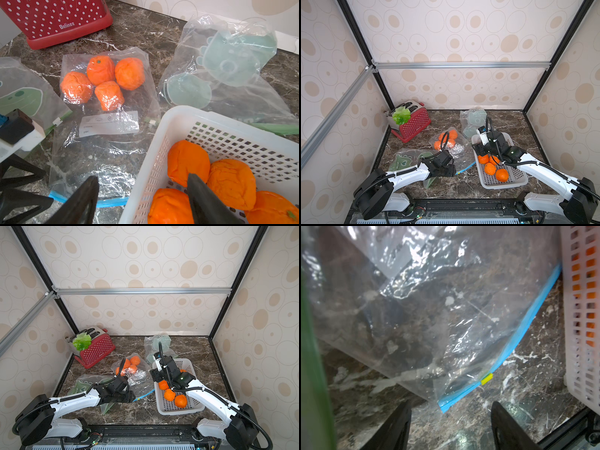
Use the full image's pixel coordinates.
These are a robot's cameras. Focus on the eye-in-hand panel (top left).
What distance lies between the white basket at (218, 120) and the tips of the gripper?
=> 0.150 m.
